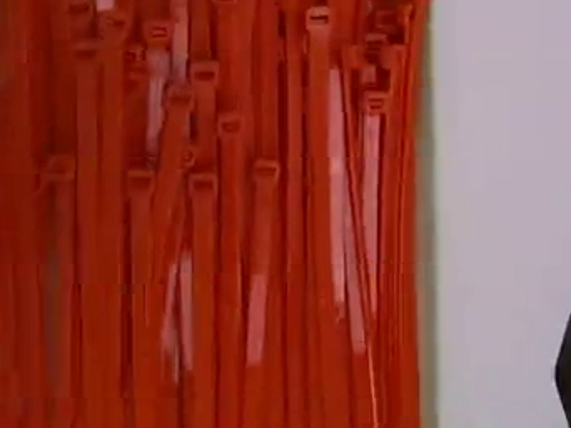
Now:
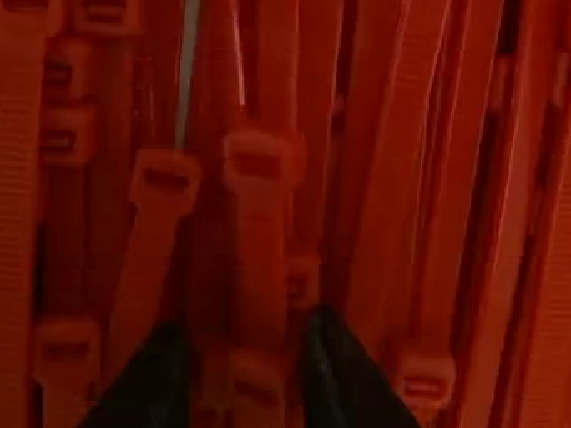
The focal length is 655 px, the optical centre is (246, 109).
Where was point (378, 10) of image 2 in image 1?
[226, 23]
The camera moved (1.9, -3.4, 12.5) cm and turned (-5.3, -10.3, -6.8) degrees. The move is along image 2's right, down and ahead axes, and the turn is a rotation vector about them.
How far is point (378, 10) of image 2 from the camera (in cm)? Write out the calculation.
Match in image 1: (226, 23)
Lens distortion: small
Corrected for the turn = (226, 23) rotated by (5.3, 10.3, 6.8) degrees = (359, -36)
Parallax in y = -36 - 10 = -46 px
Pixels from centre = -36 - 109 = -145 px
Depth = (focal length * move down - pixels from centre * move ahead) / parallax = (655 * (-3.4) - (-145) * 12.5) / (-46) = (-2227 - (-1812.5)) / (-46) = -414.5 / (-46) = 9.0 cm
